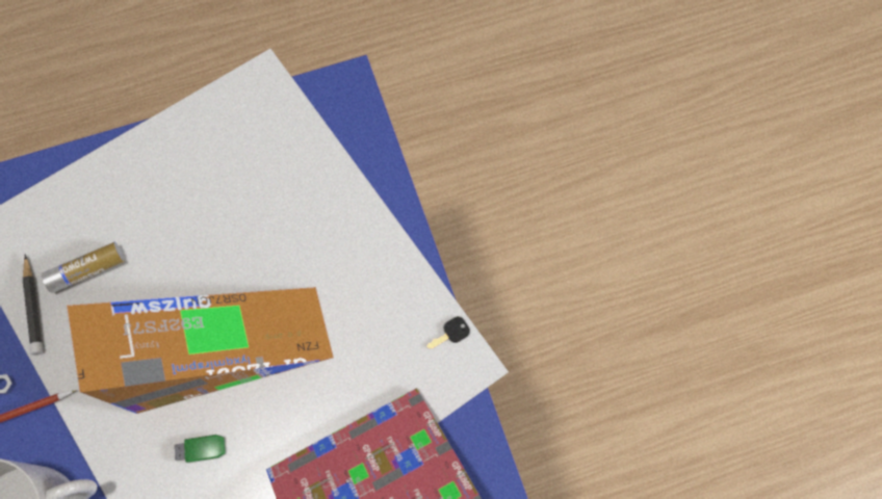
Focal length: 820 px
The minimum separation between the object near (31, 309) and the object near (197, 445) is 15.2 cm.
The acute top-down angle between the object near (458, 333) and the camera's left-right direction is 32 deg.
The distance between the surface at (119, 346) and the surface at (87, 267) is 14.4 cm.
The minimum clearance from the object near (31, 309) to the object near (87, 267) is 1.2 cm.
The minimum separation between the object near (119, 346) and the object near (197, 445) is 3.5 cm.
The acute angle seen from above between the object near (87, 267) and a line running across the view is 26 deg.
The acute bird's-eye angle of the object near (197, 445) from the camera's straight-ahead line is 80 deg.
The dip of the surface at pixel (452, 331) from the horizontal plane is 0 deg.
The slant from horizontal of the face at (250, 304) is 34 deg.
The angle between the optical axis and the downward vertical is 19 deg.
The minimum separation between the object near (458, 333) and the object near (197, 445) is 19.5 cm.
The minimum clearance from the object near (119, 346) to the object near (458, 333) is 8.5 cm.
